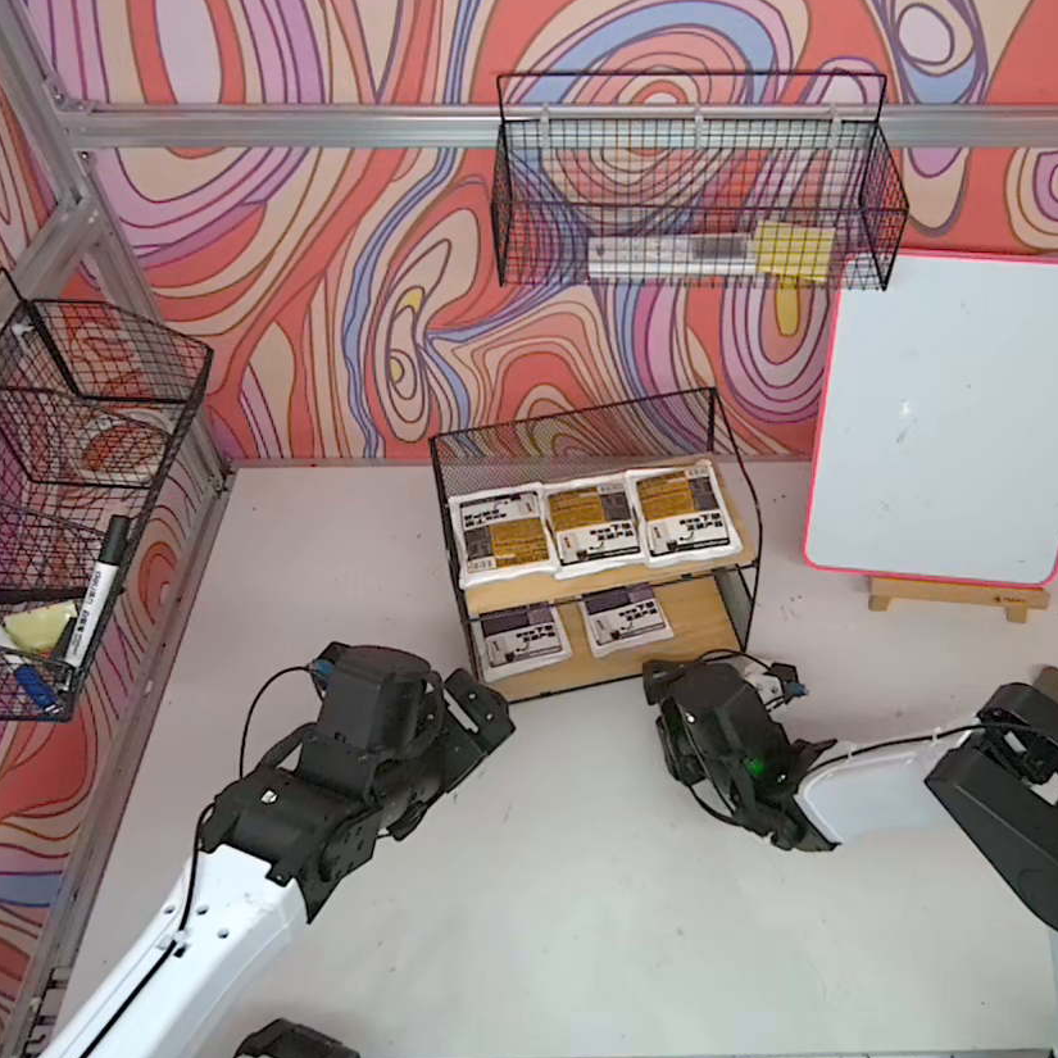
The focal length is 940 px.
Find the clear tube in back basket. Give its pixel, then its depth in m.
(627, 254), 0.831 m
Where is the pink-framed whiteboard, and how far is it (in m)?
(965, 399), 0.954 m
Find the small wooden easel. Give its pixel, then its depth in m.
(1015, 600), 1.030 m
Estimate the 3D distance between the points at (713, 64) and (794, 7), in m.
0.086
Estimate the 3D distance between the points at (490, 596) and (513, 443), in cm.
40.1
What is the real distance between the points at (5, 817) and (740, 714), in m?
0.674
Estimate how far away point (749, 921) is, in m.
0.862
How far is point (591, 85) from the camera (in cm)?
91.1
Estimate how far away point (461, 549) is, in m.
0.915
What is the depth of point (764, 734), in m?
0.765
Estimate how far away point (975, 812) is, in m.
0.525
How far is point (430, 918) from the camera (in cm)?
87.1
